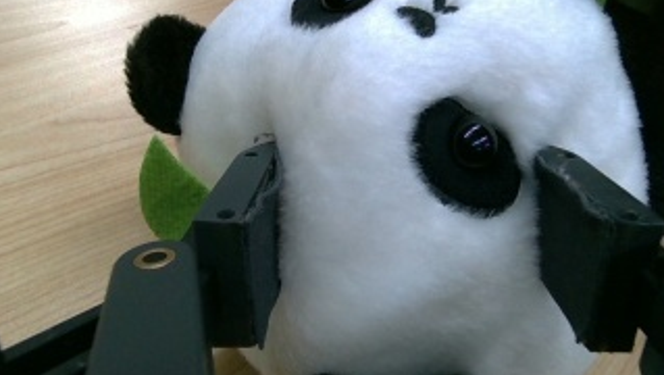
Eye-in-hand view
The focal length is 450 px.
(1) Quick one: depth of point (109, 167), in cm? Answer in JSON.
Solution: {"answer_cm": 17.1}
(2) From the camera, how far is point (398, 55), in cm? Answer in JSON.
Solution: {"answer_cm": 8.3}
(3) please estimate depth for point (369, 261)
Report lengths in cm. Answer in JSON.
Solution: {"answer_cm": 7.7}
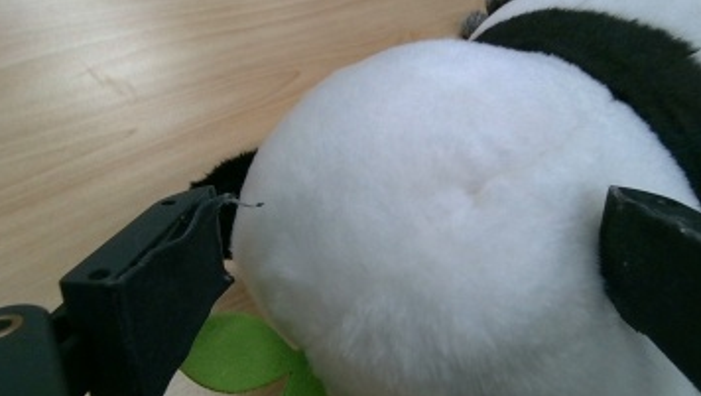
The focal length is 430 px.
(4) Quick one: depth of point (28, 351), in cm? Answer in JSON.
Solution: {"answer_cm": 5.8}
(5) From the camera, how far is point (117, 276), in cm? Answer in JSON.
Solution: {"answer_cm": 6.7}
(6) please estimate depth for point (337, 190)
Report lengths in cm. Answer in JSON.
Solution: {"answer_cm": 11.5}
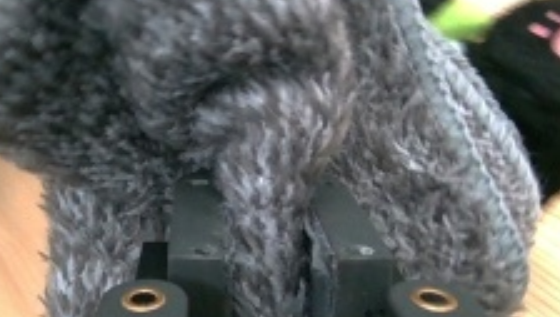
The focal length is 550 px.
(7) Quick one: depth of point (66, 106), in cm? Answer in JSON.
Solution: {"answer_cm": 8.9}
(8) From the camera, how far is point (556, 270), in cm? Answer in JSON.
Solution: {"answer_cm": 23.0}
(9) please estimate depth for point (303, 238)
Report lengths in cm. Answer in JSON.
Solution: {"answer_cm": 8.7}
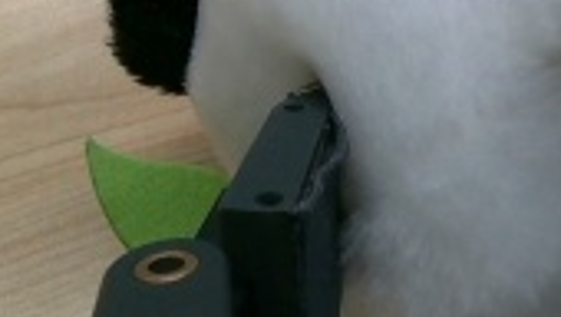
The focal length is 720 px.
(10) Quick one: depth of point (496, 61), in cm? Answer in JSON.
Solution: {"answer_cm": 9.4}
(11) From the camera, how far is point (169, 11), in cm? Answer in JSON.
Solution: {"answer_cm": 14.9}
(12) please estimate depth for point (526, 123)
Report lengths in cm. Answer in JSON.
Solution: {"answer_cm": 8.4}
